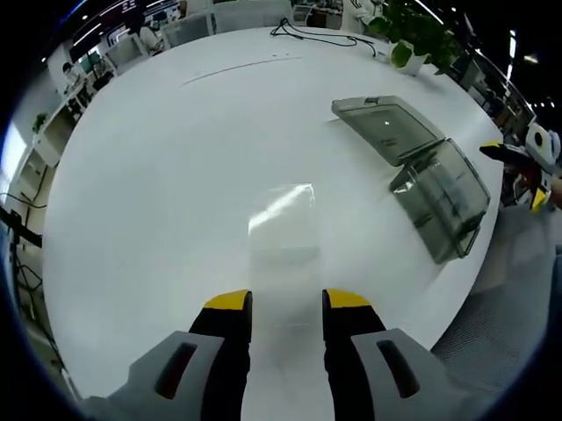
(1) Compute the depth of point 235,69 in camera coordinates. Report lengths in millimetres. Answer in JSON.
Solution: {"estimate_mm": 298}
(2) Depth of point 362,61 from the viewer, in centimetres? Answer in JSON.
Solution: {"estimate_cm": 39}
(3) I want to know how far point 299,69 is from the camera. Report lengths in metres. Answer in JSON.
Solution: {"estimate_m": 0.31}
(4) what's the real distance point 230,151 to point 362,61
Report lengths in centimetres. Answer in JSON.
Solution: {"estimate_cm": 52}
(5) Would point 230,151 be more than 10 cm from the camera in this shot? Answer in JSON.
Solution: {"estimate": true}
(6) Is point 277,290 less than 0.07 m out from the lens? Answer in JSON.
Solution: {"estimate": false}
